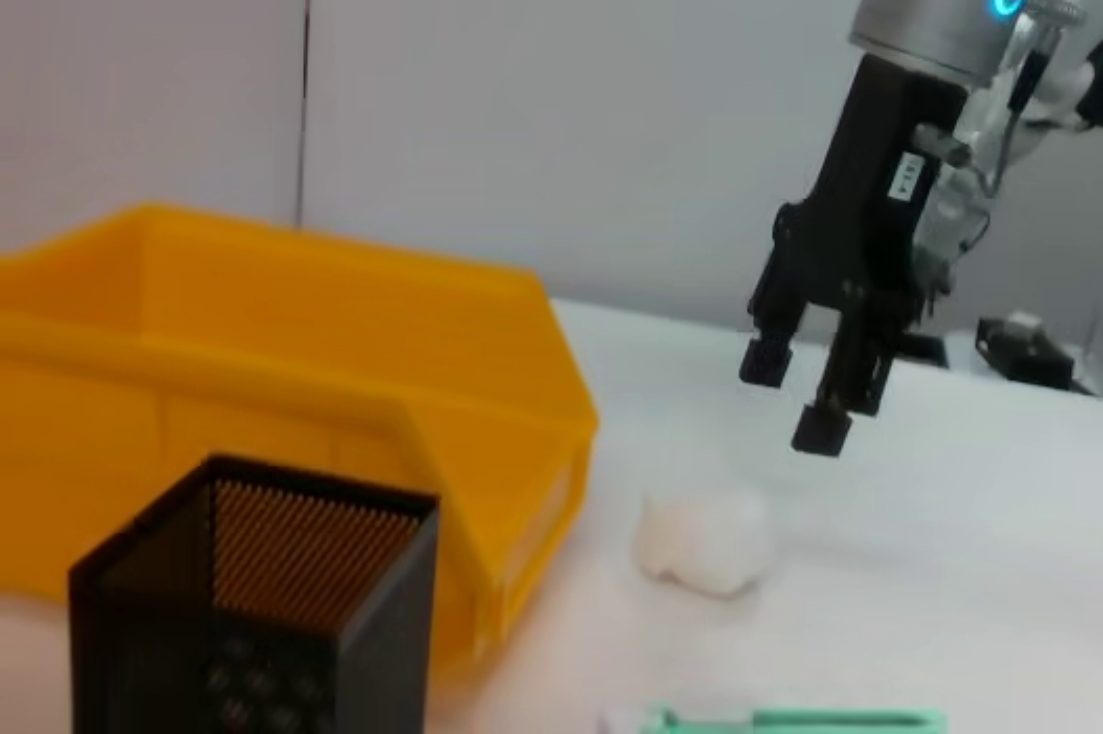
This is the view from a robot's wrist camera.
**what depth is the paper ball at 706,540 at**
about 52.9 centimetres

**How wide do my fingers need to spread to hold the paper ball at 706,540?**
about 6.0 centimetres

